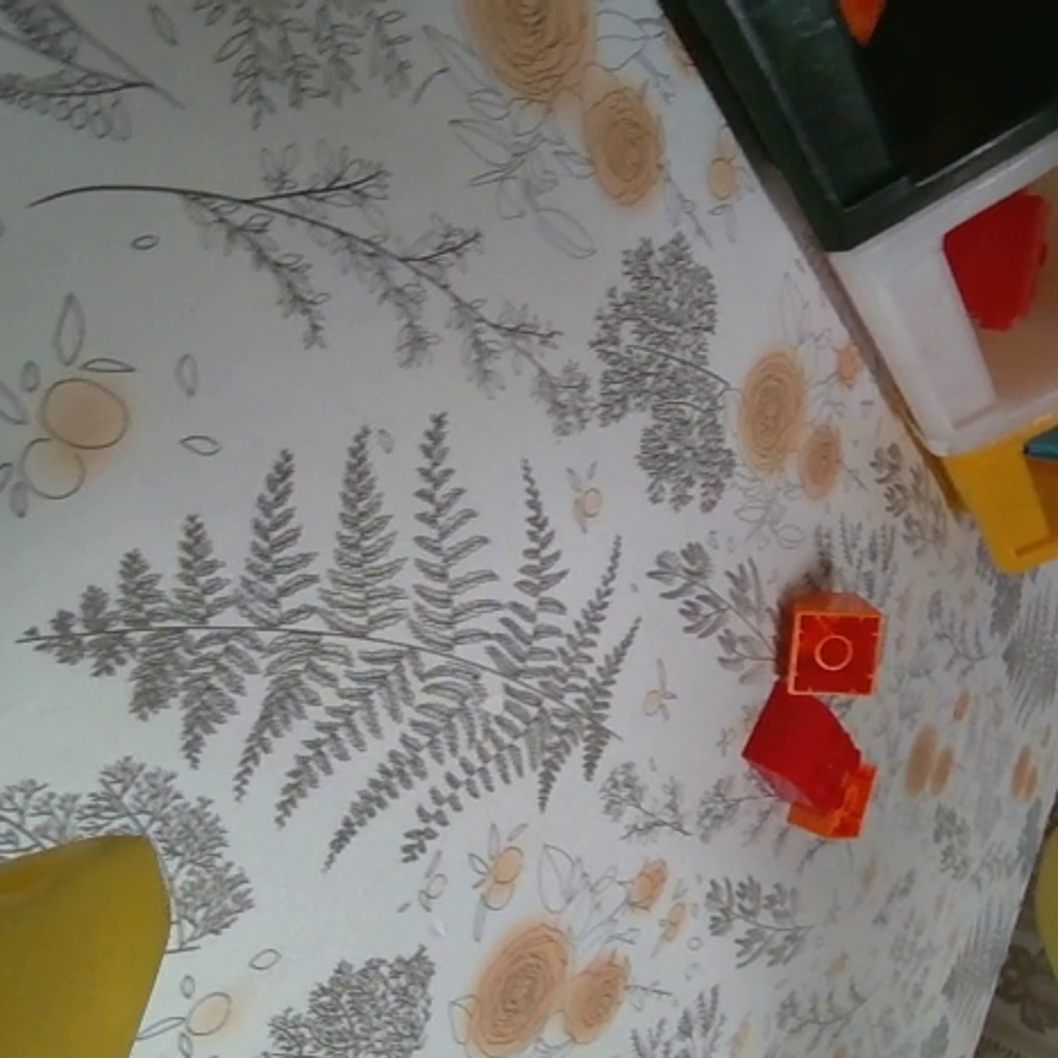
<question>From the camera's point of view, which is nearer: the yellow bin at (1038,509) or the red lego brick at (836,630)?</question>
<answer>Should be the red lego brick.</answer>
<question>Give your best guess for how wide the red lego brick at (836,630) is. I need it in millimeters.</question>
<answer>Looks like 35 millimeters.</answer>
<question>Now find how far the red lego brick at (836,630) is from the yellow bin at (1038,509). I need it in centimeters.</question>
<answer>Around 14.0 centimeters.</answer>
